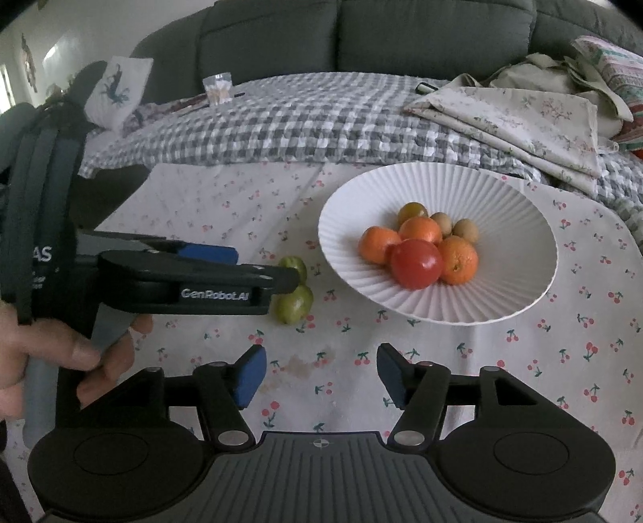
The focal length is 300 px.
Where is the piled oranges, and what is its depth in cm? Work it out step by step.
Position in the image: (418, 231)
Edges: (399, 227), (442, 231)
Apparent span = √((442 - 399)² + (231 - 227)²) = 43 px
Physical span ≈ 3.6 cm
Depth = focal length · physical span / apparent span = 300 · 3.6 / 43 = 25.1 cm
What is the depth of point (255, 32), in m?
0.776
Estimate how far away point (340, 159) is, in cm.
39.8
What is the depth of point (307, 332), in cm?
23.4
